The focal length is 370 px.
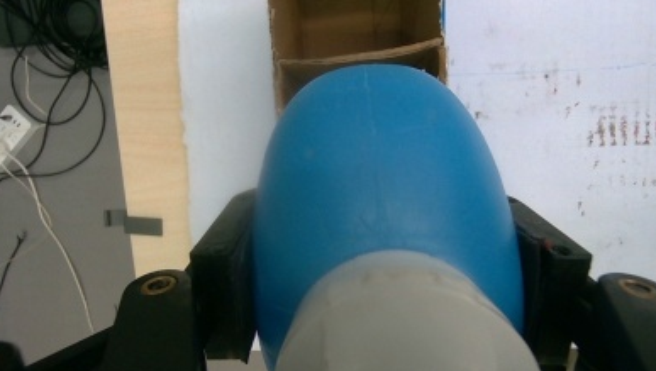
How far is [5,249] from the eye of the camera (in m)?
1.209

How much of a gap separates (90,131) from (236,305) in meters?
1.282

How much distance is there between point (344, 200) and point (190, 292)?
3.4 cm

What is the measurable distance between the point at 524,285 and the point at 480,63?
0.334m

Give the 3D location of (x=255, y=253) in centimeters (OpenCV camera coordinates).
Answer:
(-1.7, 1.5, 8.4)

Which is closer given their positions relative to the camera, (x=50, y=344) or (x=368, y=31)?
(x=368, y=31)

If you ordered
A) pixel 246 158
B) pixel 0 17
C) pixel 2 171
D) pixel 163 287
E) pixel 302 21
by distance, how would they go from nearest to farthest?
pixel 163 287 → pixel 302 21 → pixel 246 158 → pixel 0 17 → pixel 2 171

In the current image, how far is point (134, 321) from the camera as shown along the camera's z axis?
0.061m

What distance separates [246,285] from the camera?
8.1cm

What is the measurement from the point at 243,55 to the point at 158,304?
0.358 metres

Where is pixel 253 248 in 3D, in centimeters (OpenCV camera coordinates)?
(-1.7, 1.4, 8.5)

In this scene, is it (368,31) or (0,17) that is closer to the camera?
(368,31)

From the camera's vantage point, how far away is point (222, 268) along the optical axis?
0.074m

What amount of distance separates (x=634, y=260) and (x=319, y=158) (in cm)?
45.0

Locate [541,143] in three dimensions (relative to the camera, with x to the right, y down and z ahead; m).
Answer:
(0.218, -0.043, 0.369)

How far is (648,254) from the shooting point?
1.236 ft

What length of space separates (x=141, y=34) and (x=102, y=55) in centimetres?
84.5

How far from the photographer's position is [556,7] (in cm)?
35.1

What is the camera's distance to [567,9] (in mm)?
351

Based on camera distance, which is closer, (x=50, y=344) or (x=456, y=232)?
(x=456, y=232)

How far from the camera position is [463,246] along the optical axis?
7.3 centimetres

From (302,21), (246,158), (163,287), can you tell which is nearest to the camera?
(163,287)

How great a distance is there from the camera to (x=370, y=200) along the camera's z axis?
0.243 feet
